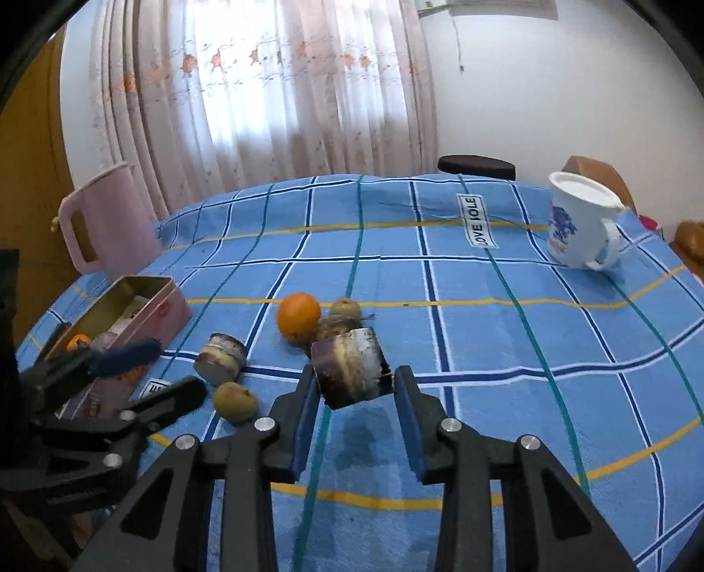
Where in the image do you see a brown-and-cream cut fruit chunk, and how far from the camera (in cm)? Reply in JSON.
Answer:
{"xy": [349, 372], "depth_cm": 10.9}

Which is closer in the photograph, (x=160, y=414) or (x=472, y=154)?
(x=160, y=414)

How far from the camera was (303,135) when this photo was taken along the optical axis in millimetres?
1214

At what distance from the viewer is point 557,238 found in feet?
0.814

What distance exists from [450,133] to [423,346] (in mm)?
2519

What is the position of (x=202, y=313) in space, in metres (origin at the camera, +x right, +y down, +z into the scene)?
(-0.163, 0.011, 0.256)

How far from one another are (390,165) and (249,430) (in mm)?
2082

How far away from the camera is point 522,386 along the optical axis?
0.145 m

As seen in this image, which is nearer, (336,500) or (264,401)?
(336,500)

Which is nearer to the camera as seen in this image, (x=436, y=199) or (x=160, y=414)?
(x=160, y=414)

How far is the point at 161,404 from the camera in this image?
97mm

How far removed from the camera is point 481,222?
1.051ft

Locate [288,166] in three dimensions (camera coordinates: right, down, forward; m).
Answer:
(-0.343, -0.705, 1.247)

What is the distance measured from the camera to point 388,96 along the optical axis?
155.1 cm

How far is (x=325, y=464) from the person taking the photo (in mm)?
129

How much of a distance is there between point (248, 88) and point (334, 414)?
4.553 ft

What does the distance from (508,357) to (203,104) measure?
4.192 feet

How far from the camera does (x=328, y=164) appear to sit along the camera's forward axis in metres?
1.340

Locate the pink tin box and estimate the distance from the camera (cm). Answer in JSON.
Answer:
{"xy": [144, 308], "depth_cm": 19.5}
